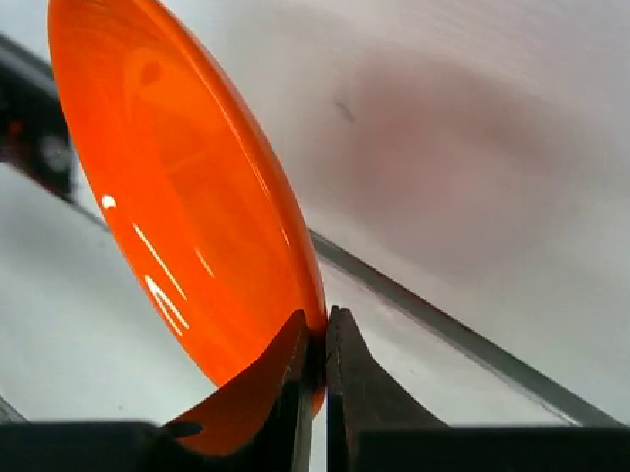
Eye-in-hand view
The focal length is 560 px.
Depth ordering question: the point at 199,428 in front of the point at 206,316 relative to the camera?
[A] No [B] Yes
[B]
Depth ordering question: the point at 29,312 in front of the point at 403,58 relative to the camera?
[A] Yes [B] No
[B]
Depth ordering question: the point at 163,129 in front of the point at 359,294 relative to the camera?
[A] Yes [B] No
[A]
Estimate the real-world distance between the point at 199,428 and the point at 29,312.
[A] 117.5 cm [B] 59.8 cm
[B]
